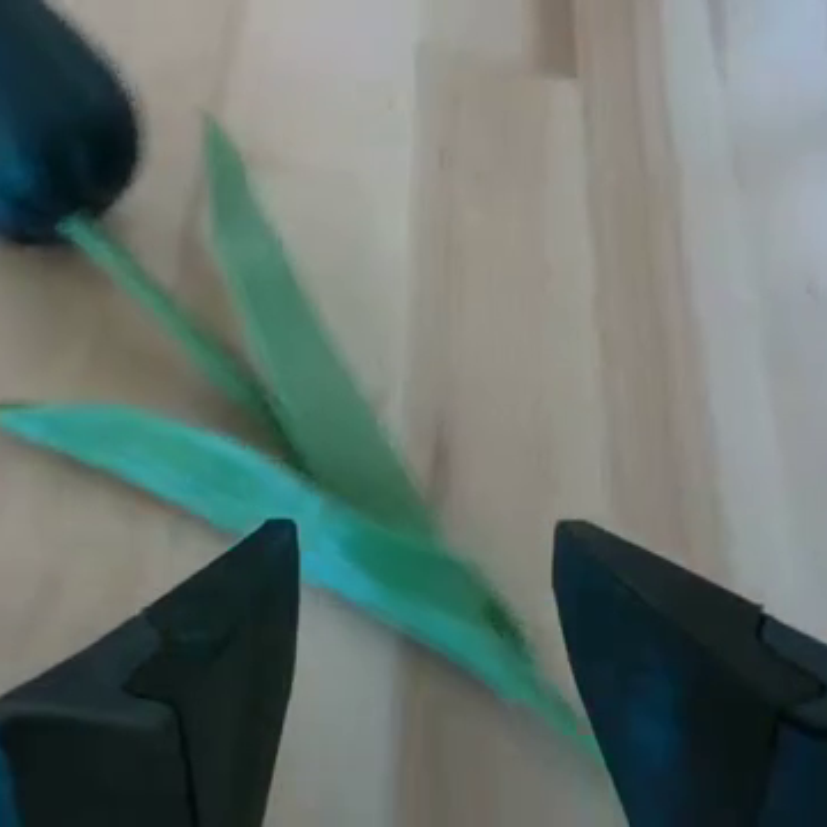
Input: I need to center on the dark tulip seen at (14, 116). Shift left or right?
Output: Left
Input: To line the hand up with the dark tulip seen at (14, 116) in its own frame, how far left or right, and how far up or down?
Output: 2.7 inches left; 2.4 inches up
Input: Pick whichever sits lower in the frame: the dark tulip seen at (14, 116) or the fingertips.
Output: The fingertips
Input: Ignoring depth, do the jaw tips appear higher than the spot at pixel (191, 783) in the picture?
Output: Yes
